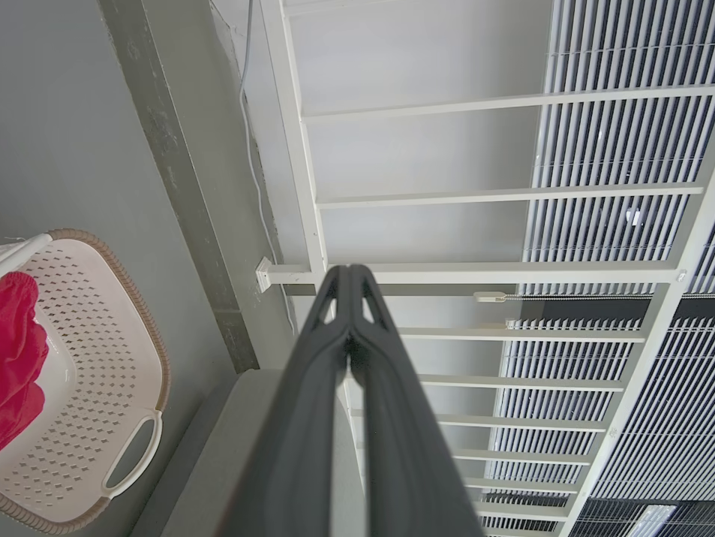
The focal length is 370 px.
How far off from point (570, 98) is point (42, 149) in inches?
32.67

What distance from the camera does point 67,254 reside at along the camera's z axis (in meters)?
0.382

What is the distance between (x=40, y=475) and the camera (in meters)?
0.391

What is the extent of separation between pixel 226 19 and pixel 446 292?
91.1 centimetres

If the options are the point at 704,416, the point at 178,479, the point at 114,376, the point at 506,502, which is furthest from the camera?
the point at 506,502

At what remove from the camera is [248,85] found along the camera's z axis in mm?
911

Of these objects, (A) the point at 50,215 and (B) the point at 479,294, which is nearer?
(A) the point at 50,215

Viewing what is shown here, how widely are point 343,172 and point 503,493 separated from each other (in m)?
1.272

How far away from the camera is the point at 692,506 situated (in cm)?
141.4

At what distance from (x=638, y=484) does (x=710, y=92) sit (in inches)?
54.30

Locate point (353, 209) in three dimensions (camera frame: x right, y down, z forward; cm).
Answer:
(-1.1, -17.6, 108.3)

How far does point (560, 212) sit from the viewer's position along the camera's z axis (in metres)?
0.826

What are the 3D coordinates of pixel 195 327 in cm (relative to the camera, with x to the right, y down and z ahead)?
(-35.5, 13.0, 78.8)

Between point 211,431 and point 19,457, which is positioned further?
point 211,431

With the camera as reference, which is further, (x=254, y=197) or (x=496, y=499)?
(x=496, y=499)

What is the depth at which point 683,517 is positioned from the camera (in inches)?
57.72

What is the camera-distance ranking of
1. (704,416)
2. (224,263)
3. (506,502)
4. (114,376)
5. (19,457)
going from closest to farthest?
1. (19,457)
2. (114,376)
3. (224,263)
4. (704,416)
5. (506,502)

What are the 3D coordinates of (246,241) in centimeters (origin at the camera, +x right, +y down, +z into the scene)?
(-27.2, -6.7, 88.6)

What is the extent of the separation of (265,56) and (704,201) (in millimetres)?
999

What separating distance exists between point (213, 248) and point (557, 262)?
772 millimetres

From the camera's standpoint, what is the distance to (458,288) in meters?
1.115

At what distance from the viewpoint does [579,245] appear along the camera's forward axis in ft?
2.849

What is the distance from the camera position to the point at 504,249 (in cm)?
110.0
